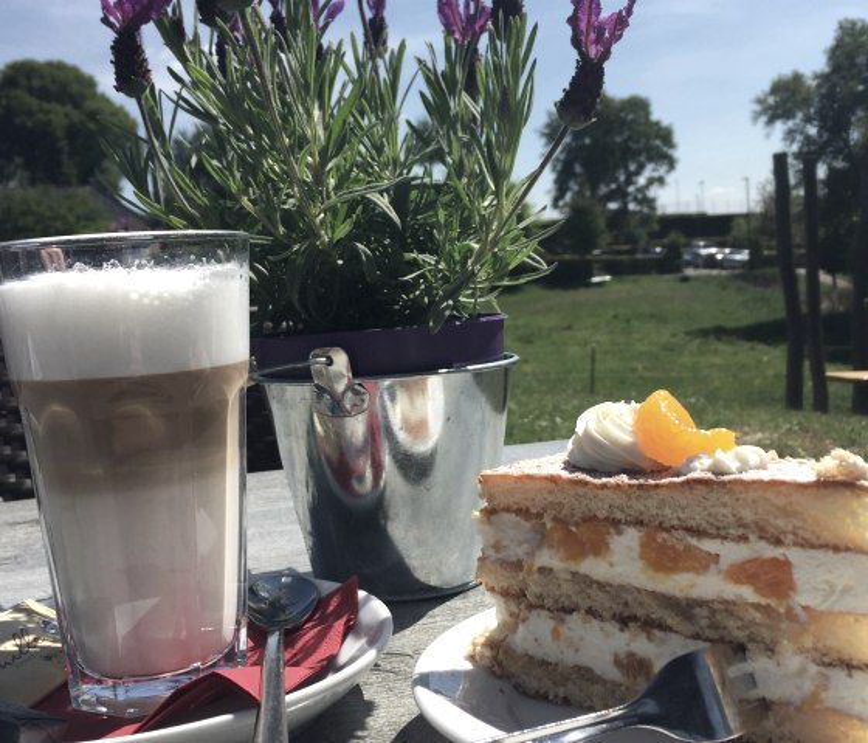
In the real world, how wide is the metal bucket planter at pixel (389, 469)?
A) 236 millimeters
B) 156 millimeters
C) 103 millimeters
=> C
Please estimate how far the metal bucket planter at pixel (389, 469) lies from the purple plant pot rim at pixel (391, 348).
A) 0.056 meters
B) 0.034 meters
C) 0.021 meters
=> A
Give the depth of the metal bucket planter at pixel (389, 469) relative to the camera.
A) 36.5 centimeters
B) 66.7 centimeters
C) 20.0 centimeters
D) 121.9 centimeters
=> B
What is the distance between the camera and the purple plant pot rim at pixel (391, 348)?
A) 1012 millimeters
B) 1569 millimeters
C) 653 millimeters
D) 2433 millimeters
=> C
